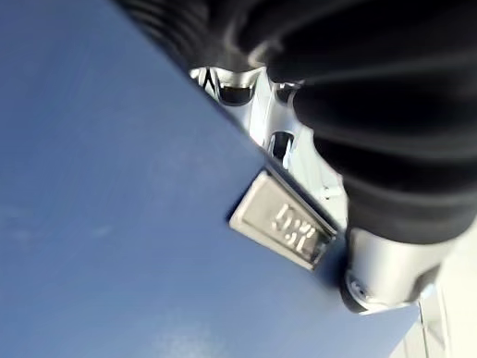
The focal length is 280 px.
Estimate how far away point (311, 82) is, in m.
0.07
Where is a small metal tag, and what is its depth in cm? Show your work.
Location: (285, 223)
Opposite edges: (267, 247), (301, 199)
Apparent span = sqrt((301 - 267)**2 + (247 - 199)**2) = 59 px
Physical span ~ 1.8 cm
Distance from the camera = focal length * physical span / apparent span = 280 * 1.8 / 59 = 8.5 cm
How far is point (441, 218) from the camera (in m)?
0.06
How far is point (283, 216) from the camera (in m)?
0.09
